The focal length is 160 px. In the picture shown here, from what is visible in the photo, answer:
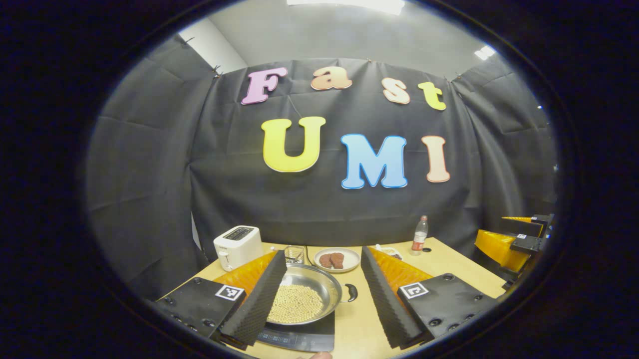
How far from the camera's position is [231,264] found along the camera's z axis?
0.470m

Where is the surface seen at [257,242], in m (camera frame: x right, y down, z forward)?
(-0.290, 0.322, 0.652)

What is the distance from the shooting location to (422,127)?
773 millimetres

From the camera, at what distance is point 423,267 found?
1.606 feet

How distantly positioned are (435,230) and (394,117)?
81.9cm

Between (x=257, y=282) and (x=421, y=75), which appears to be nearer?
(x=257, y=282)

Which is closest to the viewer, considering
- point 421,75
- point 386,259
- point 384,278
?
point 384,278

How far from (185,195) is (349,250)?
1.014 m

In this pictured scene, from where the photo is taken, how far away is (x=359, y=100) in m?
0.800

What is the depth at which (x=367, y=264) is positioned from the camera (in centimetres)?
11.4

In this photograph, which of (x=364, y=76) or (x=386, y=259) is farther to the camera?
(x=364, y=76)

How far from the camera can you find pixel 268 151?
0.806 m

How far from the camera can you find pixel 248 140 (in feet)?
2.654

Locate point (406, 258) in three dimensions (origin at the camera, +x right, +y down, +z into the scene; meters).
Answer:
(0.409, 0.415, 0.596)

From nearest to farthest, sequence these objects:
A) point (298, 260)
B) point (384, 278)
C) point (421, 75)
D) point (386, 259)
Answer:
point (384, 278), point (386, 259), point (298, 260), point (421, 75)

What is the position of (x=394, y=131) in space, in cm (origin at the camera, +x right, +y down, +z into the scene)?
(41.7, -32.0, 79.7)

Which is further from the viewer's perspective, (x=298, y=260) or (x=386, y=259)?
(x=298, y=260)

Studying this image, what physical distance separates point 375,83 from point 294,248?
1.188m

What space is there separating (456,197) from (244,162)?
1.306 metres

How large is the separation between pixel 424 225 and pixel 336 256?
44.6 centimetres

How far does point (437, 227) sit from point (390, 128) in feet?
2.440

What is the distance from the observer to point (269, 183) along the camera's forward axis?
0.813 meters

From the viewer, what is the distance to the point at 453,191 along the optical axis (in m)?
0.741
